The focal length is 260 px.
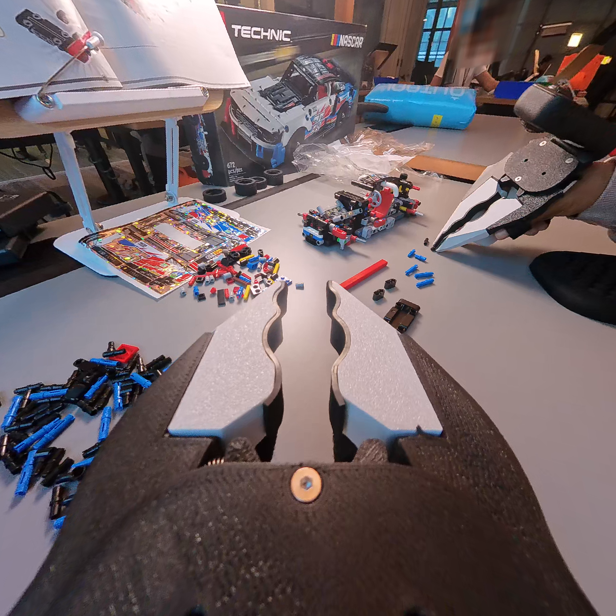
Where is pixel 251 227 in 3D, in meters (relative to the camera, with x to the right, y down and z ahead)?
(-0.090, -0.128, 0.412)

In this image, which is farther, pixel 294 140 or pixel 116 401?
pixel 294 140

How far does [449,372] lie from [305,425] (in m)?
0.132

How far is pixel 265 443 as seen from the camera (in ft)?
0.575

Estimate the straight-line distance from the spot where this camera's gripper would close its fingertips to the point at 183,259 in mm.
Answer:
253

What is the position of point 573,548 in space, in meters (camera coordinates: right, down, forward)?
(0.144, 0.130, 0.140)

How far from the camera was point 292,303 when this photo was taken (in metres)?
0.284

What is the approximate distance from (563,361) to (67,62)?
20.07 inches

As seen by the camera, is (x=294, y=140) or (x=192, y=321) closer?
(x=192, y=321)

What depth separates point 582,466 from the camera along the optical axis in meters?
0.170

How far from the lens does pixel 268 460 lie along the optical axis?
16.8 centimetres

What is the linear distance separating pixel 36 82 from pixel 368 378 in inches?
13.38

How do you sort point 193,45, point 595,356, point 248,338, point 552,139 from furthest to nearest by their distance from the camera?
point 193,45
point 552,139
point 595,356
point 248,338

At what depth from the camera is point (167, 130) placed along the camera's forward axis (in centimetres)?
36.9

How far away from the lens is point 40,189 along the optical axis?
7.768 feet

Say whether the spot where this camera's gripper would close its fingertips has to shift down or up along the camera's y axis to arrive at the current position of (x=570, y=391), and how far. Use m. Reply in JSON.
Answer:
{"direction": "down", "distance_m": 0.083}

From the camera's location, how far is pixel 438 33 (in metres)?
4.924

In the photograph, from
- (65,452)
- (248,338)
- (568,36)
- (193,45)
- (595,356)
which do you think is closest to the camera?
(248,338)

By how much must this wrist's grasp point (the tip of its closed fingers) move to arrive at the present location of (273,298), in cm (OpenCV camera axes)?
(-1.6, 1.0, -3.7)

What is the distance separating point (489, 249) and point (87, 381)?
49.4cm

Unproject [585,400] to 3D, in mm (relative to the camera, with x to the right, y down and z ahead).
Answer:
(220, 73, 205)

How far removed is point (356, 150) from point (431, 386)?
58.5 centimetres

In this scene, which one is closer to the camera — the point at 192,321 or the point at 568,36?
the point at 192,321

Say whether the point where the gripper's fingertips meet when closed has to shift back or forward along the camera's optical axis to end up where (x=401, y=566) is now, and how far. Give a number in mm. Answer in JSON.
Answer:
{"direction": "back", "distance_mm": 112}

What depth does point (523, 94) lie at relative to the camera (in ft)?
0.800

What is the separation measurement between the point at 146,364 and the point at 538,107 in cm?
40.8

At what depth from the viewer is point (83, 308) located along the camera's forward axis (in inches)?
10.61
